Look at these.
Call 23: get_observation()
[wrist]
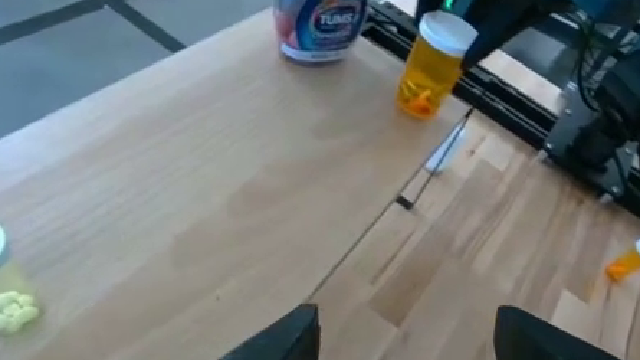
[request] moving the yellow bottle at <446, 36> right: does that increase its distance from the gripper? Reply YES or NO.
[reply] YES.
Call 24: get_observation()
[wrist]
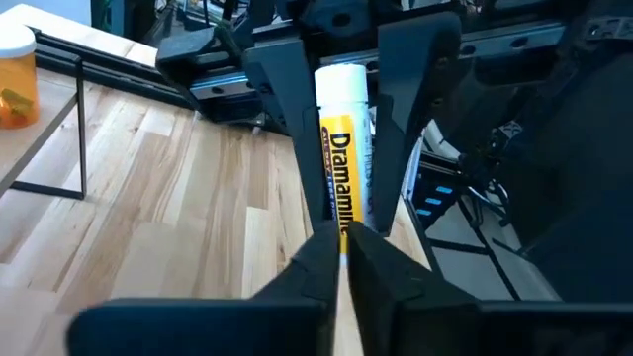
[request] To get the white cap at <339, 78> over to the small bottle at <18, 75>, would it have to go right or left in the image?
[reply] left
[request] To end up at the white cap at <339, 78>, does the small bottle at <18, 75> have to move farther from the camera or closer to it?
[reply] closer
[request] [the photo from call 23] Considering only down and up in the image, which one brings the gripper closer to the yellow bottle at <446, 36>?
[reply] up
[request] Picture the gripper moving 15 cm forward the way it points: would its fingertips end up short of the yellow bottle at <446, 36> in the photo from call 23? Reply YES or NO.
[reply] YES.
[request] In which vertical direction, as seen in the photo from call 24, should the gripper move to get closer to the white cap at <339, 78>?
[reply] up
